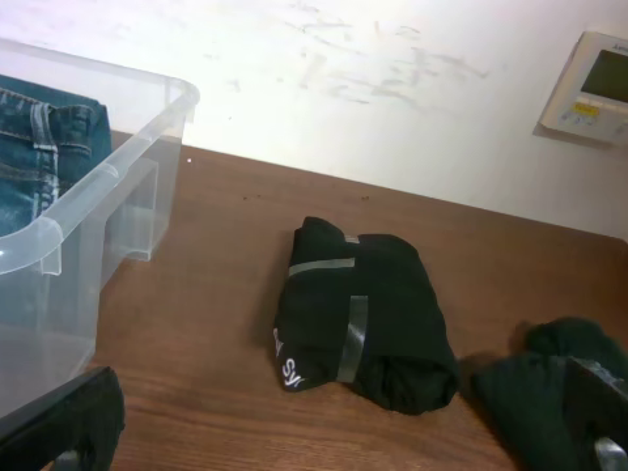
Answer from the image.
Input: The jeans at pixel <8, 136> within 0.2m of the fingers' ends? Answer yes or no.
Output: no
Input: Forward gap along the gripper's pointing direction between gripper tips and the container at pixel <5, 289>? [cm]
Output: approximately 8.4cm
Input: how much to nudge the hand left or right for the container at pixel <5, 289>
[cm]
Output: left by 13.9cm
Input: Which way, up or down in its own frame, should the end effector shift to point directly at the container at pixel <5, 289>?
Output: down
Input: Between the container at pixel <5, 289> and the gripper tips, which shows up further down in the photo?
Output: the gripper tips
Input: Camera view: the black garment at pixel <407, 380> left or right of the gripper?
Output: right
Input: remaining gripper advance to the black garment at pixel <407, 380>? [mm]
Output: approximately 147mm
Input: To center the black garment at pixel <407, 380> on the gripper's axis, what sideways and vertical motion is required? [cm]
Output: right by 5.6cm, then down by 13.7cm
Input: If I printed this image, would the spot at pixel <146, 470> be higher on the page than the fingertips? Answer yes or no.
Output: no
